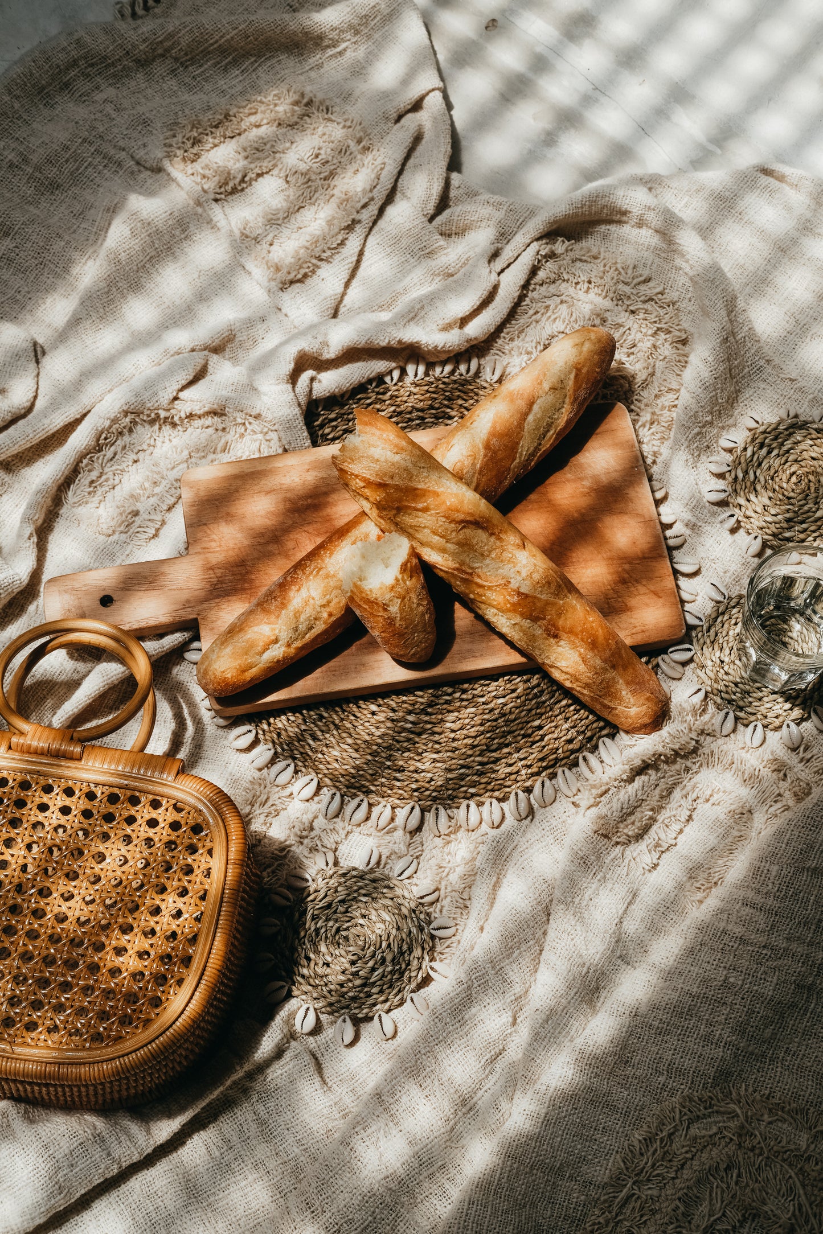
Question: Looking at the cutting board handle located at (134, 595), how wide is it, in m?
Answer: 0.052 m

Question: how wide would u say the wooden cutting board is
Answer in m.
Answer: 0.194 m

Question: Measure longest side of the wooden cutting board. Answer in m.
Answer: 0.476 m

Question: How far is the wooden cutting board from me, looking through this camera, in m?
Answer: 0.958 m

